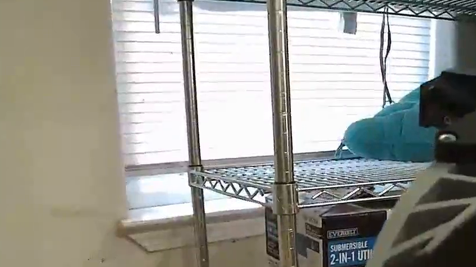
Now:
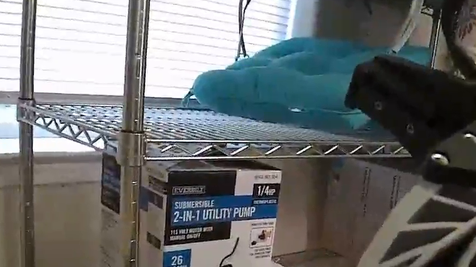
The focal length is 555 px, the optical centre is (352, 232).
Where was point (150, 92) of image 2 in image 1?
[304, 147]
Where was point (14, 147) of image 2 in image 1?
[188, 210]
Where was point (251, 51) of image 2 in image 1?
[396, 97]
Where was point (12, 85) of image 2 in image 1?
[183, 156]
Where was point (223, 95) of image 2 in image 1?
[372, 142]
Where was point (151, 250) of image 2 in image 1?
out of view
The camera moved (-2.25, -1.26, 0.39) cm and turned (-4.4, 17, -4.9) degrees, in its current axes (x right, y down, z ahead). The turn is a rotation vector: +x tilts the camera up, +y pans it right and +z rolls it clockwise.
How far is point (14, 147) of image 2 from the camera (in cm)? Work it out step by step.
In image 1: (188, 210)
Lens distortion: too large to triangulate
Estimated depth ≈ 104.6 cm
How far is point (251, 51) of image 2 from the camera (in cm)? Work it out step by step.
In image 1: (396, 97)
Lens distortion: small
Without the rotation = (396, 97) rotated by (4.4, -17, 4.9) degrees = (242, 45)
Disparity in x = 242 - 251 = -9 px, too small to triangulate
Estimated depth ≈ 144.7 cm
